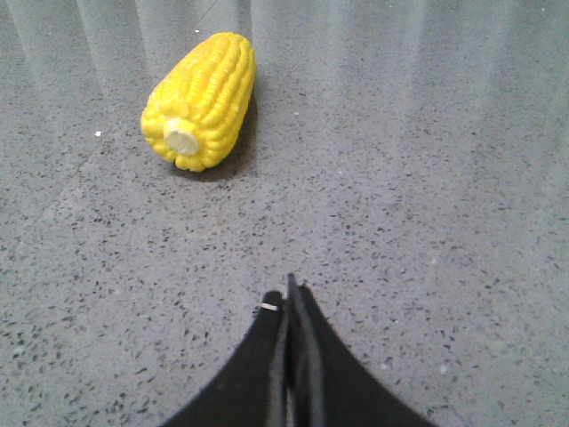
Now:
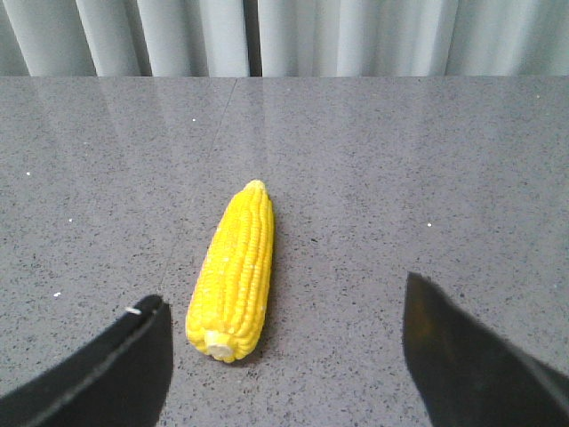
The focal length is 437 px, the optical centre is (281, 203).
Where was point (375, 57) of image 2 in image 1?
out of view
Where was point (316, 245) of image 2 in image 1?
[304, 98]
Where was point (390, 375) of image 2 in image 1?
[390, 190]
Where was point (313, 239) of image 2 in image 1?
[301, 94]
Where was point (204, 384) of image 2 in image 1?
[162, 194]
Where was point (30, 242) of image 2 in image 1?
out of view
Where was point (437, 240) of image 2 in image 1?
[443, 96]
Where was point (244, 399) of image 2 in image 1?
[212, 206]
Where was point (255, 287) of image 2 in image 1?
[230, 89]
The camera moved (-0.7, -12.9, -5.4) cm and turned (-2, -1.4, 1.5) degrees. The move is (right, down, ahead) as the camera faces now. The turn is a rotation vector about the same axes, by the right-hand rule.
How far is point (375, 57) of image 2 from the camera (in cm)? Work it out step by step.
Same point in image 1: out of view, so can't triangulate
Depth by eye ~ 66.9 cm
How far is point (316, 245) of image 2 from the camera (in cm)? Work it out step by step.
Same point in image 1: (304, 98)
Lens distortion: small
Without the rotation = (304, 98) rotated by (2, 1.4, -1.5) degrees = (312, 81)
Parallax in y = 81 - 245 = -164 px
Pixels from centre = 81 - 203 = -122 px
Depth = (focal length * move down - pixels from centre * move ahead) / parallax = (437 * (-12.9) - (-122) * (-5.4)) / (-164) = (-5637.3 - 658.8) / (-164) = -6296.1 / (-164) = 38.4 cm
